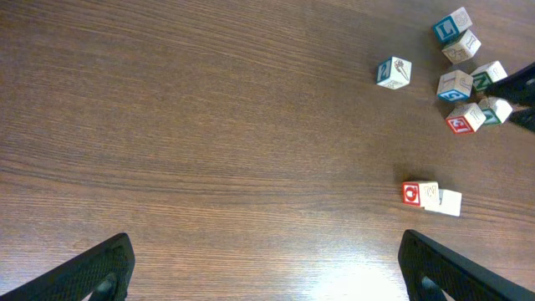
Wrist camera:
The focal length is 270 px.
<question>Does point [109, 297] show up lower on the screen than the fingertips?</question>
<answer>yes</answer>
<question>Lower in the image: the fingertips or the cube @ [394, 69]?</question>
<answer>the fingertips</answer>
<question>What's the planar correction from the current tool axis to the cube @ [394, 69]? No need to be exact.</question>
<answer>16 centimeters right and 1 centimeter up</answer>
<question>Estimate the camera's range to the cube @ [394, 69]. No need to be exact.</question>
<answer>35 centimeters</answer>
